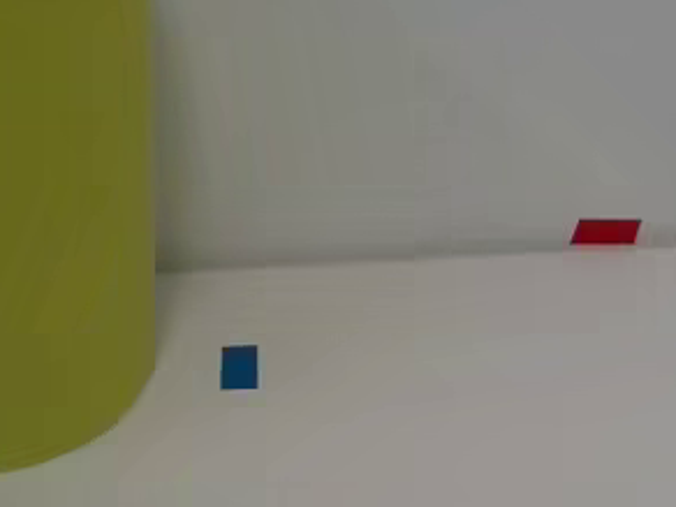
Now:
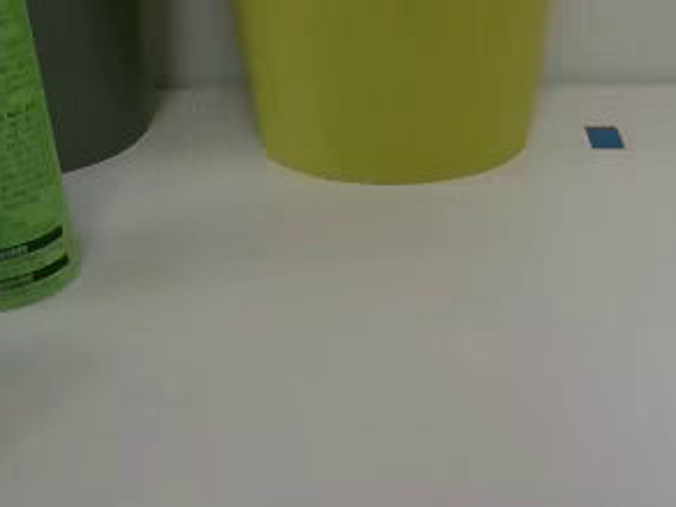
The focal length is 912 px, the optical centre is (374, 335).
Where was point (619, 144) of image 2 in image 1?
[253, 370]
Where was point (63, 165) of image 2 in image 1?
out of view
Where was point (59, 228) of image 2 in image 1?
out of view
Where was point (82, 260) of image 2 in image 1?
out of view
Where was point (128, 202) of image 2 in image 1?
out of view
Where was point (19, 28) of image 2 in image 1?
out of view
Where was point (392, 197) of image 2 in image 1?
out of view
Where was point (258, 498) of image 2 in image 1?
out of view
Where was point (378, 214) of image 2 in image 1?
out of view
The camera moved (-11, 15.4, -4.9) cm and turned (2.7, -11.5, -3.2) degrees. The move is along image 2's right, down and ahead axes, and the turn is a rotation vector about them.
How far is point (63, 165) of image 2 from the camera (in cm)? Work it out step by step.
Same point in image 1: out of view, so can't triangulate
Depth ≈ 49.8 cm
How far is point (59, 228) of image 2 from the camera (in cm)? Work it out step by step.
Same point in image 1: out of view, so can't triangulate
Depth ≈ 37.4 cm
